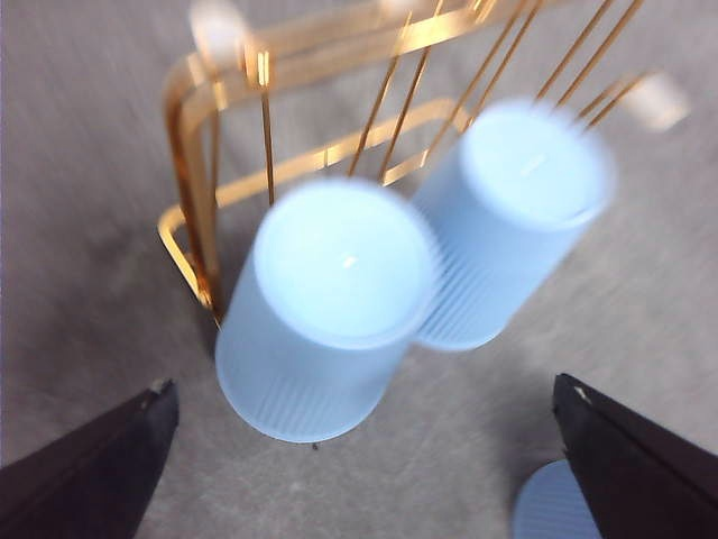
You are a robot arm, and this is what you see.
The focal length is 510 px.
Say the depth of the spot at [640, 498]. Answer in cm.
~8.9 cm
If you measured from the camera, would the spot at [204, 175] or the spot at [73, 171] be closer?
the spot at [204, 175]
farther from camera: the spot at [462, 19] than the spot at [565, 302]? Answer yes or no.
no
